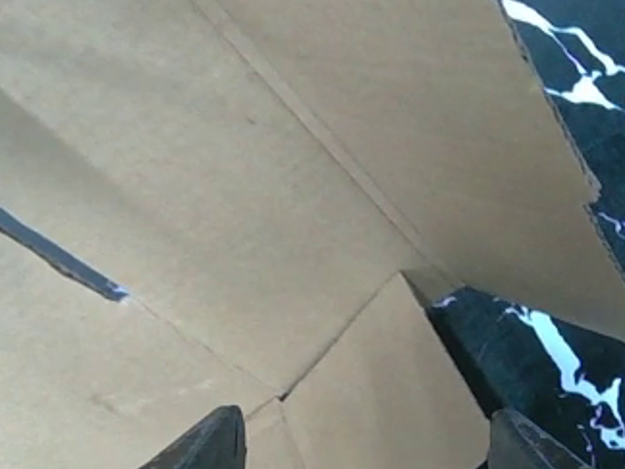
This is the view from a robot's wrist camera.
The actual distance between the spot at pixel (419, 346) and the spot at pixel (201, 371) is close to 6.2 cm.
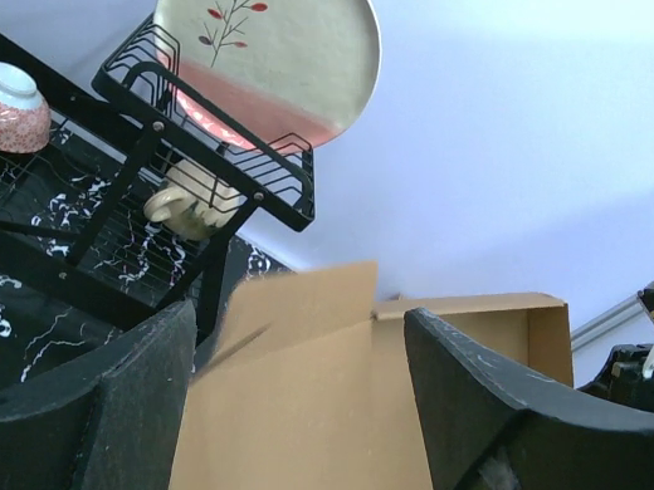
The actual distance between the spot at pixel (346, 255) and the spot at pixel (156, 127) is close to 53.3 cm.
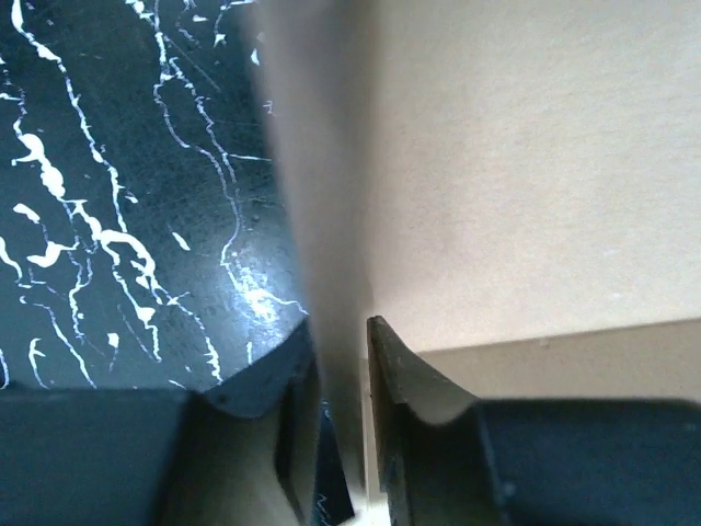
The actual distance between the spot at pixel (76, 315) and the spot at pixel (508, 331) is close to 20.1 cm.
